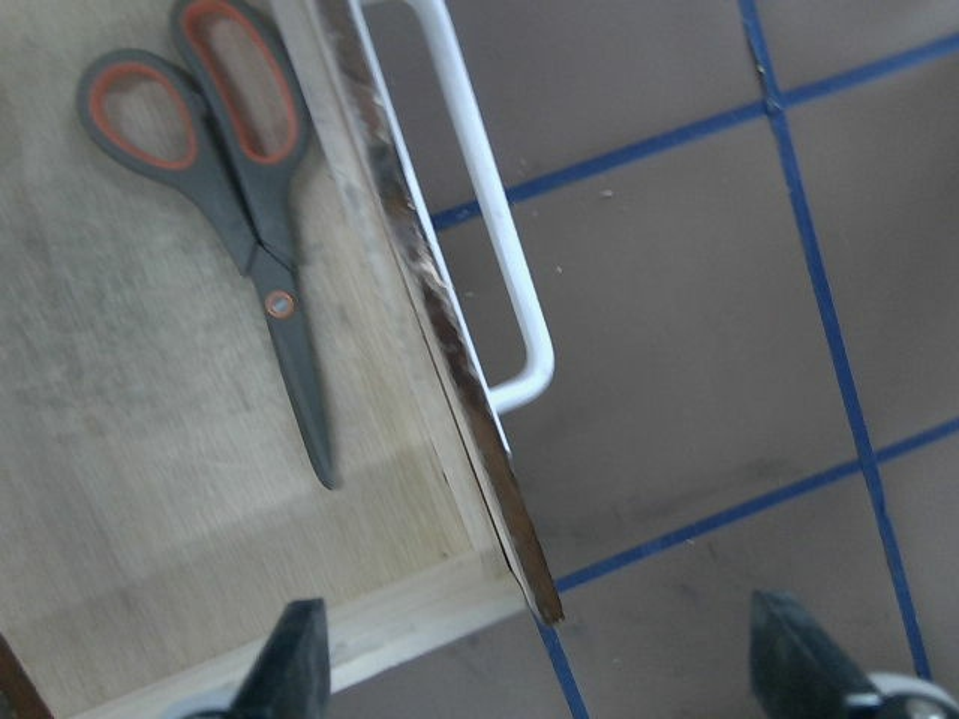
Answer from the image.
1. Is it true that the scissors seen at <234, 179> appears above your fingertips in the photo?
Yes.
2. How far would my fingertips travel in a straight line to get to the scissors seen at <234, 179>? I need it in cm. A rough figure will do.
20 cm.
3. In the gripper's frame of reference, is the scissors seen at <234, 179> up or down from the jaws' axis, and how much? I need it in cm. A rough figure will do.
12 cm up.
